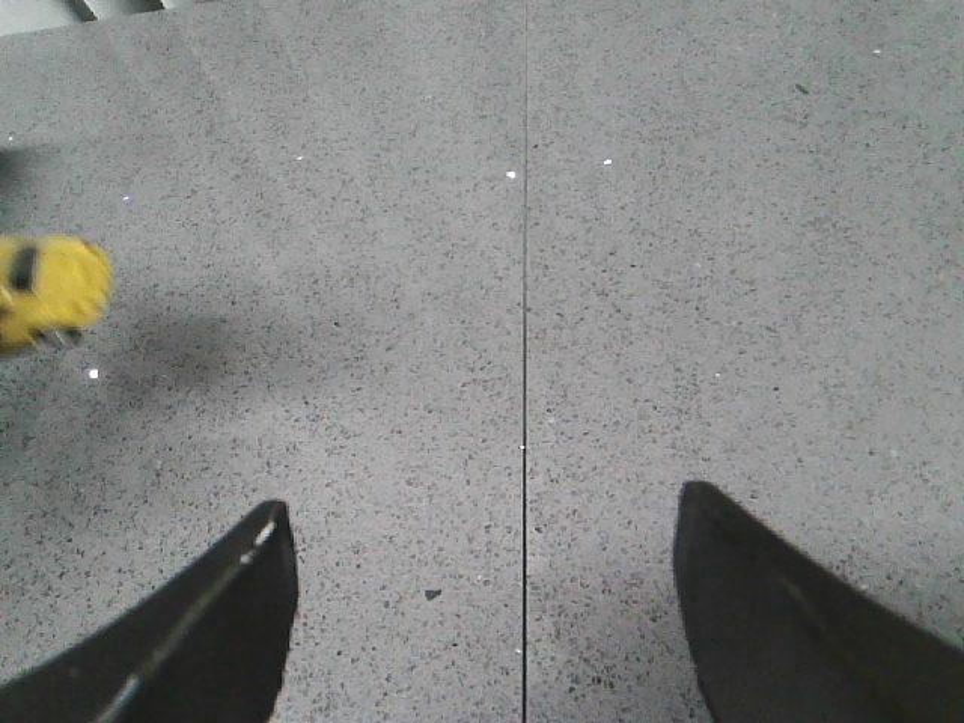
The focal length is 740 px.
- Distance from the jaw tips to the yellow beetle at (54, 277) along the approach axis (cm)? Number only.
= 20.7
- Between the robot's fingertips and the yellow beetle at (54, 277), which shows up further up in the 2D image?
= the yellow beetle at (54, 277)
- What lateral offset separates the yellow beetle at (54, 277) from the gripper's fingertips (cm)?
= 18.3 left
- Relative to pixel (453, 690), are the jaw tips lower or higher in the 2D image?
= higher
